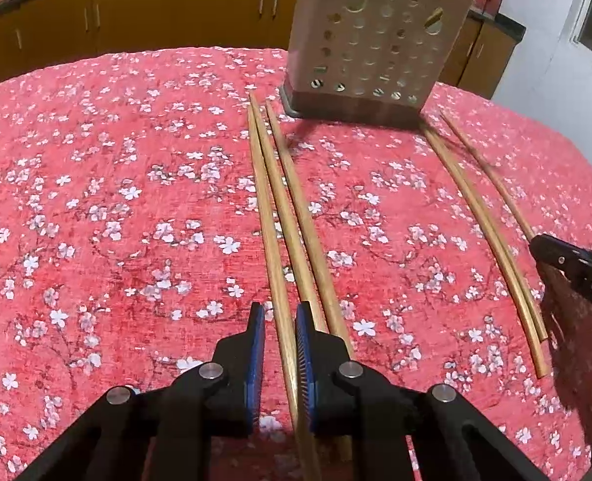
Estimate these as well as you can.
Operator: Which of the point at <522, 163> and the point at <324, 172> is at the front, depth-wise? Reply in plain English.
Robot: It looks like the point at <324, 172> is nearer.
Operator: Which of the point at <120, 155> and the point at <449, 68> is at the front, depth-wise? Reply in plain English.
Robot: It looks like the point at <120, 155> is nearer.
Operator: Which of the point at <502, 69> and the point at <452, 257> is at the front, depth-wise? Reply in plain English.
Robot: It looks like the point at <452, 257> is nearer.
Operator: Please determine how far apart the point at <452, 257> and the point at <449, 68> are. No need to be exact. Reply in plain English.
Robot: Roughly 176 cm.
